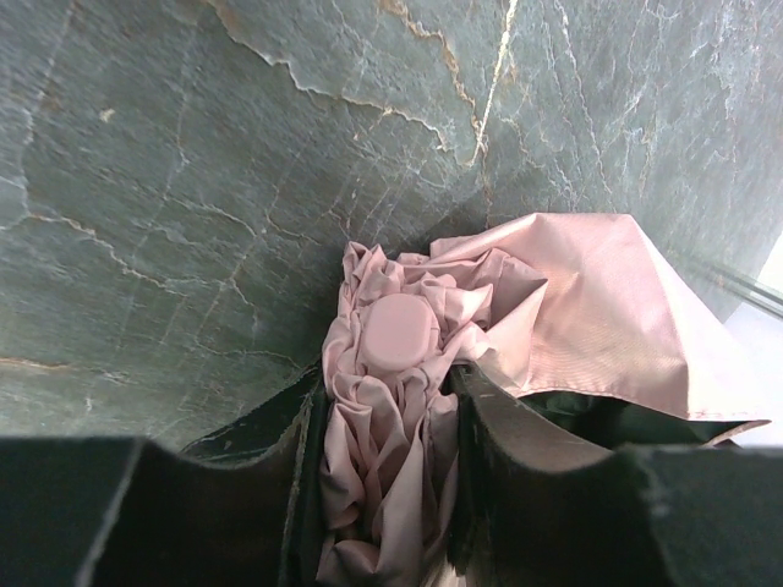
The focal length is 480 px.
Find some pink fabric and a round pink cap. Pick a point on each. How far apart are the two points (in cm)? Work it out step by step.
Pink fabric: pixel (556, 300), depth ≈ 13.5 cm
Round pink cap: pixel (395, 336), depth ≈ 11.0 cm
Difference in the image plane ≈ 4.6 cm
Depth difference = 13.5 - 11.0 = 2.5 cm
Total distance = √(difference in the image plane² + depth difference²) = √(4.6² + 2.5²) = 5.2 cm
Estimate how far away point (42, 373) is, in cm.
9.4
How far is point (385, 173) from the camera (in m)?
0.12
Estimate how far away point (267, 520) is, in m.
0.06
